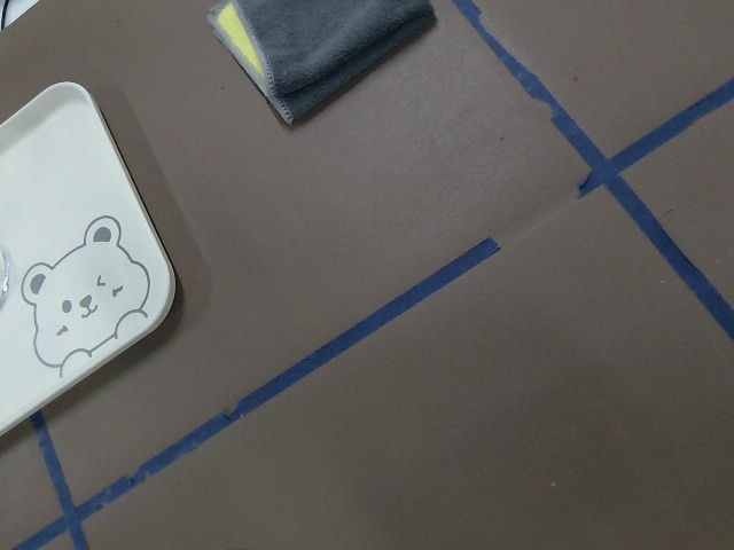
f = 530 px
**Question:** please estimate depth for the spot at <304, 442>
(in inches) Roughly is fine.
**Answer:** 12in

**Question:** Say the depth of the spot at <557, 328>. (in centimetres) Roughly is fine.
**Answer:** 29cm

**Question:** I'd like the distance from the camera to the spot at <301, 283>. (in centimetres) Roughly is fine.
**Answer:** 34cm

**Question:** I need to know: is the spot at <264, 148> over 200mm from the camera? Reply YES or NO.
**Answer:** YES

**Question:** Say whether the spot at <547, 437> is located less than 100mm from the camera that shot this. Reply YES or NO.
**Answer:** NO

